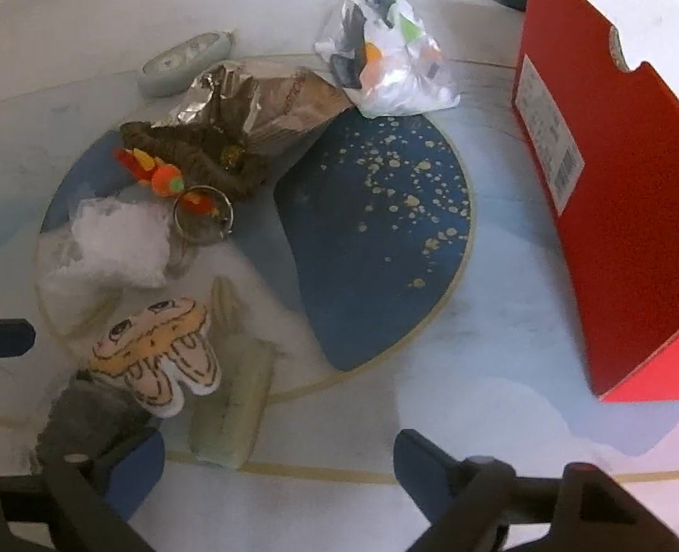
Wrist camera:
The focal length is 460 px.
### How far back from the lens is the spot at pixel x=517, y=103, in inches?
10.9 inches.

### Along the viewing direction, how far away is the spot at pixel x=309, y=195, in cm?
24.4 centimetres.

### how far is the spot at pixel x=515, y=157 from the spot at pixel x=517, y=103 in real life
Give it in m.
0.046 metres.

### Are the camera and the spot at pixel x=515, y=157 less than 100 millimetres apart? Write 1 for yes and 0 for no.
0

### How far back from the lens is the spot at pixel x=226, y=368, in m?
0.177 metres.

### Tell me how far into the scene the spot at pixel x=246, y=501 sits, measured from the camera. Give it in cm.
15.8 centimetres.

